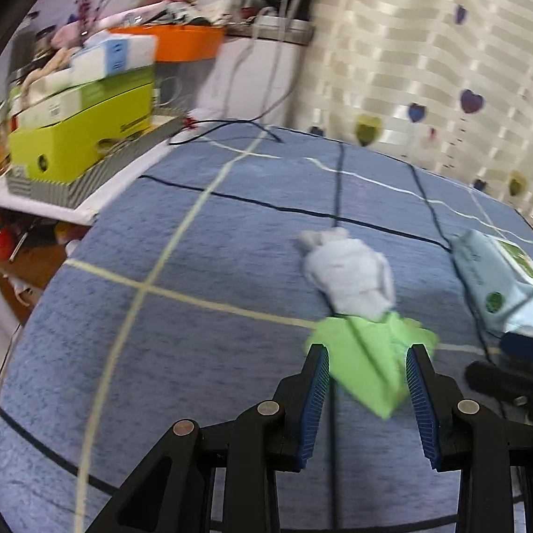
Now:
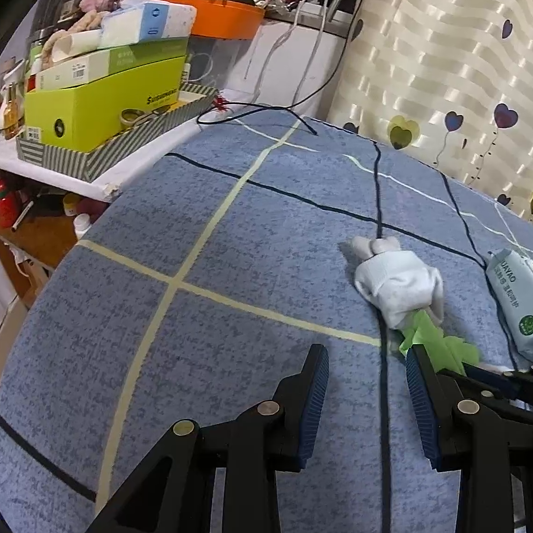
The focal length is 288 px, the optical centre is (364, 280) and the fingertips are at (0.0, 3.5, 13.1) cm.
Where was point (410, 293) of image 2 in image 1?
[353, 278]
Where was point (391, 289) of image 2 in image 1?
[334, 275]
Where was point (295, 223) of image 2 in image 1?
[252, 226]
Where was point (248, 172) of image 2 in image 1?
[212, 185]
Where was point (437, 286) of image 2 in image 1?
[383, 269]
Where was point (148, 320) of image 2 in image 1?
[122, 320]
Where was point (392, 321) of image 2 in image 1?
[337, 306]
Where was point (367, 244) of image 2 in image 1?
[312, 236]
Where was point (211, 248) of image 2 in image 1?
[175, 256]
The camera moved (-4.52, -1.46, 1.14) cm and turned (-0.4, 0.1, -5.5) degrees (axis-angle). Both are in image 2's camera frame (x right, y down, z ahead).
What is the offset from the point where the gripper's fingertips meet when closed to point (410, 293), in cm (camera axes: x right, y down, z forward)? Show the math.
Match in image 1: (353, 278)
Lens distortion: small
Corrected for the turn = (353, 278) rotated by (0.4, -0.1, 5.5) degrees = (353, 275)
Shift in x = 353 - 410 = -57 px
Pixels from centre = 353 - 364 = -11 px
Depth = (focal length × move right - pixels from centre × move ahead) / shift = (288 × (-4.52) - (-11) × 1.14) / (-57) = (-1301.76 - (-12.54)) / (-57) = -1289.22 / (-57) = 22.6 cm
Right of the camera = (x - centre x) × depth / focal length = (410 - 364) × 22.6 / 288 = 3.6 cm
Down from the camera = (y - centre y) × depth / focal length = (293 - 280) × 22.6 / 288 = 1.0 cm
From the fingertips = (right, down, depth) - fingertips = (3.6, 1.0, 22.6) - (0.0, 3.5, 13.1) = (3.6, -2.5, 9.5) cm
Would the fingertips close on that exact spot? no
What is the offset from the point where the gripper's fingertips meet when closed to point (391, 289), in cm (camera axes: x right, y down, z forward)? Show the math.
Match in image 1: (334, 275)
Lens distortion: small
Corrected for the turn = (334, 275) rotated by (0.4, -0.1, 5.5) degrees = (334, 270)
Shift in x = 334 - 391 = -57 px
Pixels from centre = 334 - 364 = -30 px
Depth = (focal length × move right - pixels from centre × move ahead) / shift = (288 × (-4.52) - (-30) × 1.14) / (-57) = (-1301.76 - (-34.2)) / (-57) = -1267.56 / (-57) = 22.2 cm
Right of the camera = (x - centre x) × depth / focal length = (391 - 364) × 22.2 / 288 = 2.1 cm
Down from the camera = (y - centre y) × depth / focal length = (289 - 280) × 22.2 / 288 = 0.7 cm
From the fingertips = (right, down, depth) - fingertips = (2.1, 0.7, 22.2) - (0.0, 3.5, 13.1) = (2.1, -2.8, 9.1) cm
Would the fingertips close on that exact spot? no
